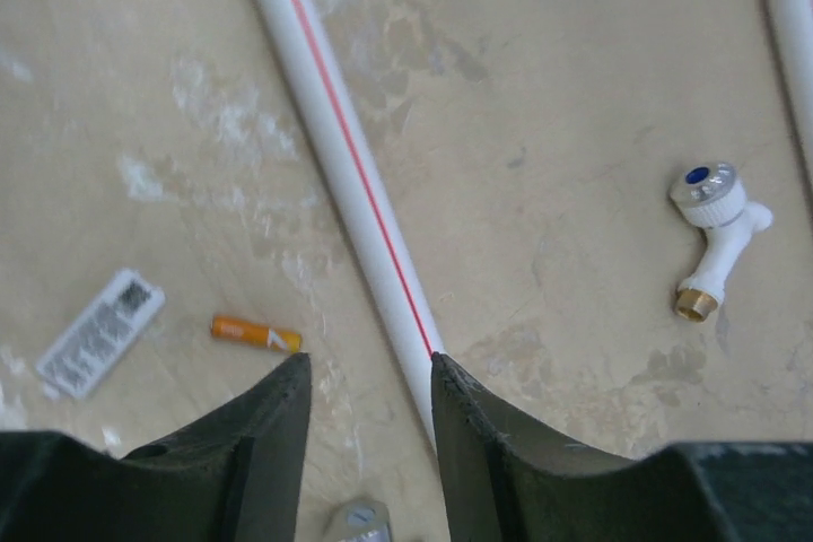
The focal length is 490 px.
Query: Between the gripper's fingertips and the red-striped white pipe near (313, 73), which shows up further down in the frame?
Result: the gripper's fingertips
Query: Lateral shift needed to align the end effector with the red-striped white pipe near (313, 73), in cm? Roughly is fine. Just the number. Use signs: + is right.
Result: -3
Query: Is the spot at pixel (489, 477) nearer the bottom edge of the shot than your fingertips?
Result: yes
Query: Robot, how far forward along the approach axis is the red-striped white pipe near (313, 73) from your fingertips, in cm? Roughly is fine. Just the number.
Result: 14
